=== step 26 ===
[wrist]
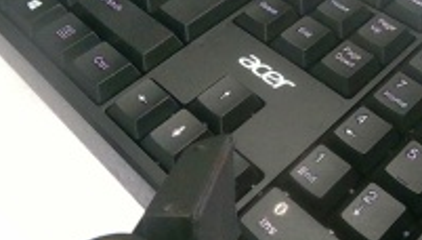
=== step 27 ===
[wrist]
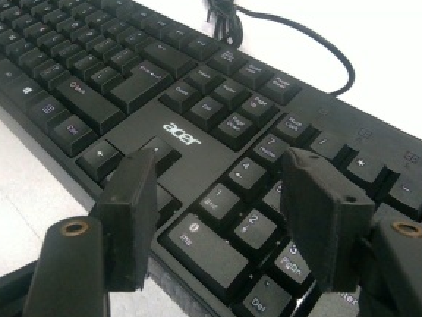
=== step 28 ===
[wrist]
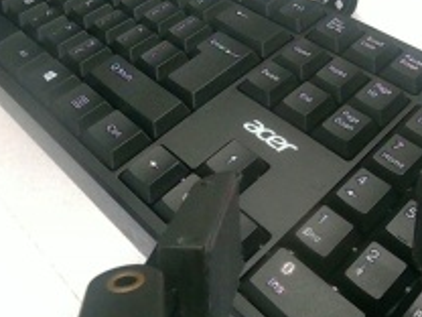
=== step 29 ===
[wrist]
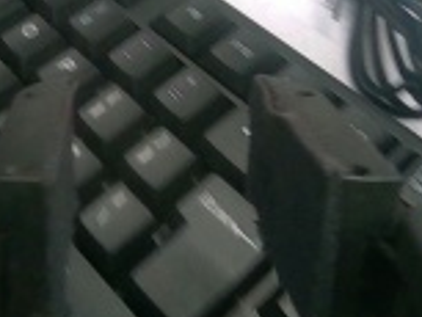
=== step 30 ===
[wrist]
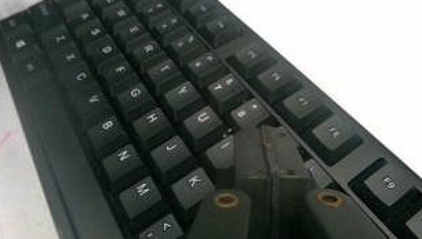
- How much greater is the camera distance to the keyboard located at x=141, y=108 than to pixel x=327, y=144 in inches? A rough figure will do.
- 1 in
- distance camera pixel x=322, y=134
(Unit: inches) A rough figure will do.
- 5 in
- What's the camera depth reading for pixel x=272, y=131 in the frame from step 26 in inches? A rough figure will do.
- 6 in
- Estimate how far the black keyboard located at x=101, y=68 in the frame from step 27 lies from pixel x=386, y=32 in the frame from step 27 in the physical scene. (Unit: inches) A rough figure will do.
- 9 in
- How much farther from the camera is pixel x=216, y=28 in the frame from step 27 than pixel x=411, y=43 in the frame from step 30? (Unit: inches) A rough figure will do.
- 3 in
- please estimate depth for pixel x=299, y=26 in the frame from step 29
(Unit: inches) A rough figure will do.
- 8 in
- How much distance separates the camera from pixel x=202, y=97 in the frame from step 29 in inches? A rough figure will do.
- 6 in
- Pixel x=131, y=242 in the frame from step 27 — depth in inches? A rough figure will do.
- 3 in
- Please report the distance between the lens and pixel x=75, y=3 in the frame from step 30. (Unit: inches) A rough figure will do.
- 8 in
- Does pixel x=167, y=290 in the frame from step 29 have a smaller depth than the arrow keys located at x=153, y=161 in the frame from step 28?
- Yes
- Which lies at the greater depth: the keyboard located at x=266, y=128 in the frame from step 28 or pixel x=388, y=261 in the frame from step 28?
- The keyboard located at x=266, y=128 in the frame from step 28
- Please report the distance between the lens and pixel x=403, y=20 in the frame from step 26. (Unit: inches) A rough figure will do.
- 6 in
